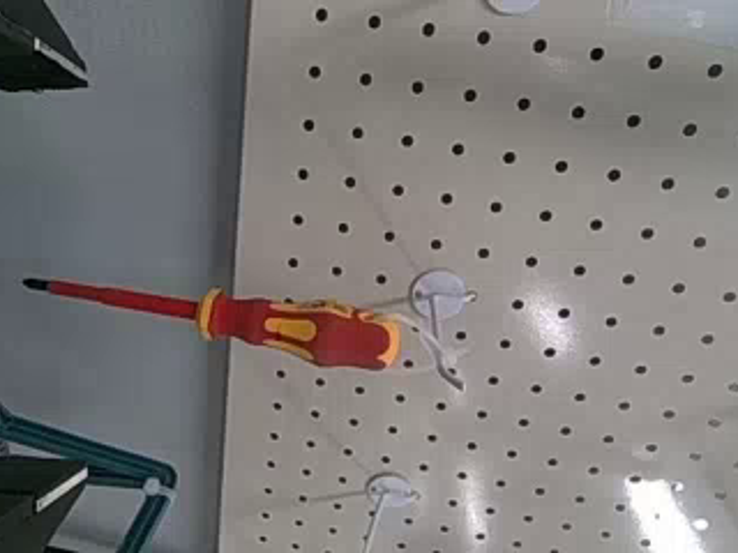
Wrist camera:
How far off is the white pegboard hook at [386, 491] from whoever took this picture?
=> ~386 millimetres
